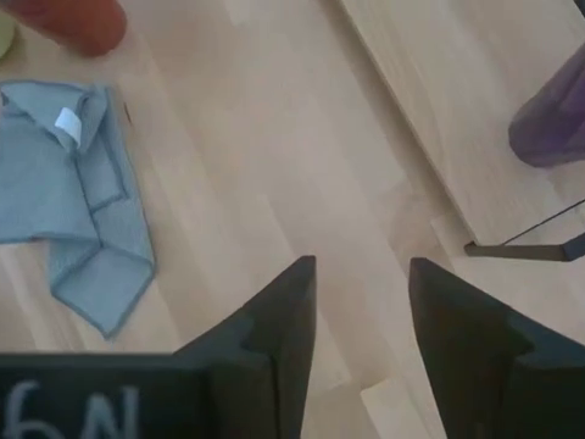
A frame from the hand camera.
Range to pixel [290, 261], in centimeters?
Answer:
Pixel [290, 261] sits about 40.9 centimeters away.
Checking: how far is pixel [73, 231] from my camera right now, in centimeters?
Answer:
40.6 centimeters, roughly.
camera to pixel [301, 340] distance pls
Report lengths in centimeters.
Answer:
It's 8.8 centimeters away.
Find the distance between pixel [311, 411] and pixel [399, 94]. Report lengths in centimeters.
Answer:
32.4 centimeters or so.
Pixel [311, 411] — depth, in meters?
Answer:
That's 0.392 meters.
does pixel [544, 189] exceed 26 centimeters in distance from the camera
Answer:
Yep
